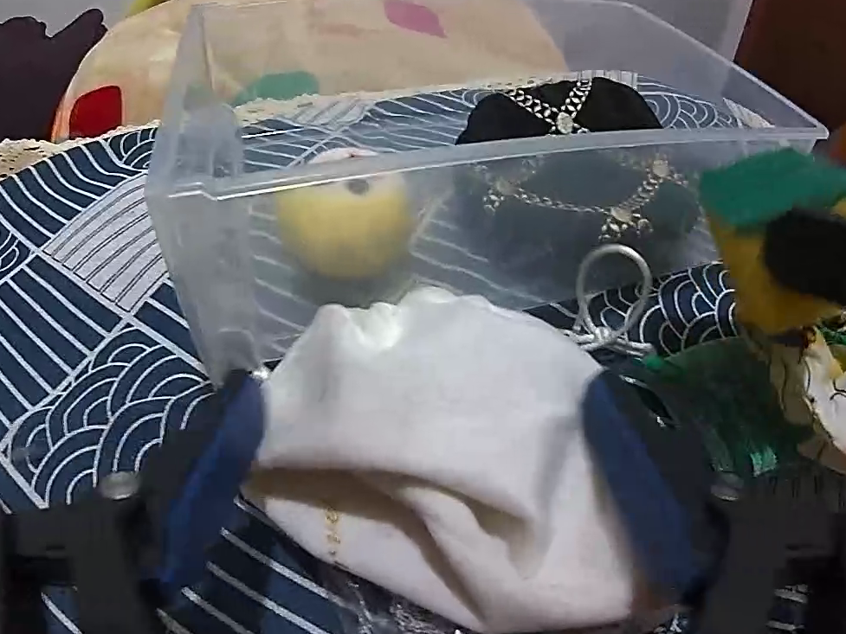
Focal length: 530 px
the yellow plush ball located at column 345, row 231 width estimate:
3 cm
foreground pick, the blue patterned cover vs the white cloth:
the white cloth
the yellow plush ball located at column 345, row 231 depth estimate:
13 cm
